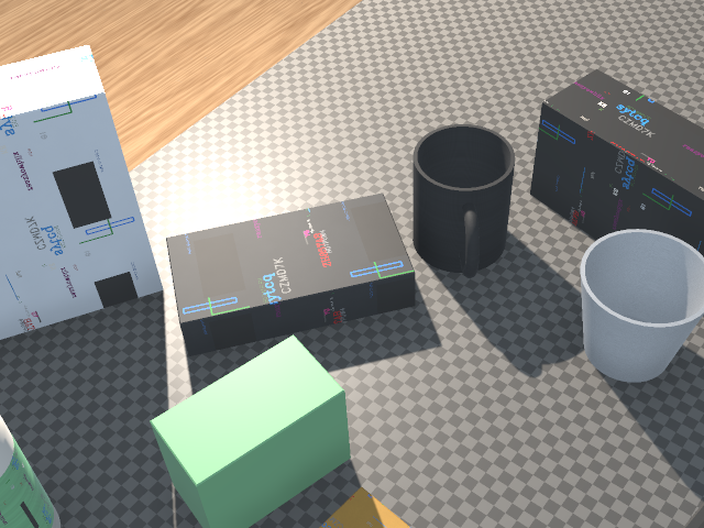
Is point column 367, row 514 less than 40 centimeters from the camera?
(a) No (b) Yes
(a) No
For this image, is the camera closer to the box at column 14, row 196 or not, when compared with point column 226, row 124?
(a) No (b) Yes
(b) Yes
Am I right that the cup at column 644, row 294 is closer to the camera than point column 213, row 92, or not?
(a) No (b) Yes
(b) Yes
